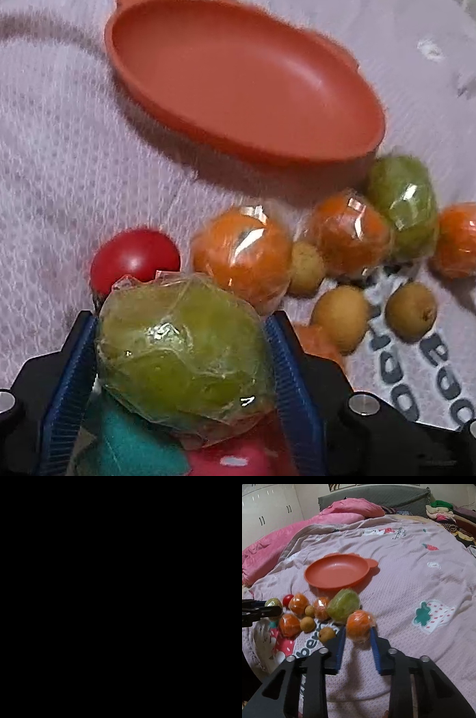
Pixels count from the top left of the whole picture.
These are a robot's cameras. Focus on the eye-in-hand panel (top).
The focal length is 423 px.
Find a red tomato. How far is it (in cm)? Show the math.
Pixel: (136, 258)
Opposite edges: (89, 276), (173, 241)
Span in the image = sqrt((173 - 89)^2 + (276 - 241)^2) = 91 px
Actual span: about 3.2 cm
Distance = focal length * actual span / span in the image = 423 * 3.2 / 91 = 14.9 cm
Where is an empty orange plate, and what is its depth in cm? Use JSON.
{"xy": [242, 87], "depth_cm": 22.0}
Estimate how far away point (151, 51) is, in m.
0.21
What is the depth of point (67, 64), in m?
0.20
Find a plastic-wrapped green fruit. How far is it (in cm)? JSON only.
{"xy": [184, 360], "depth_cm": 9.4}
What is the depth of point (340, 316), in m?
0.16
